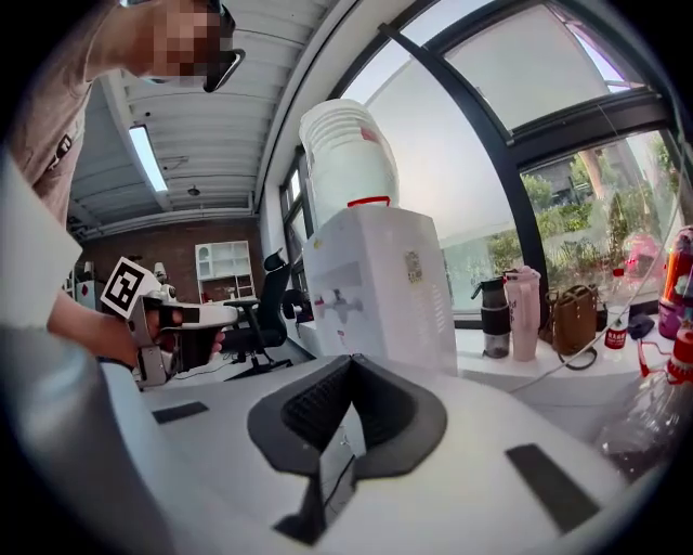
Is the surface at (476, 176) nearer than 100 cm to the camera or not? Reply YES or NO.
YES
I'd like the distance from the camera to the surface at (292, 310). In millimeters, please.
That's 1940 mm.
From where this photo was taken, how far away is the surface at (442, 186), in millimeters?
I'd say 674 mm.
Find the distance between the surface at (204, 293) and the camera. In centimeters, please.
Estimated at 238.2 cm.
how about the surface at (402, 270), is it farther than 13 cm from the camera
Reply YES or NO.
YES
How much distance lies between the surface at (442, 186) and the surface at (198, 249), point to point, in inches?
Estimated: 142.1 in.
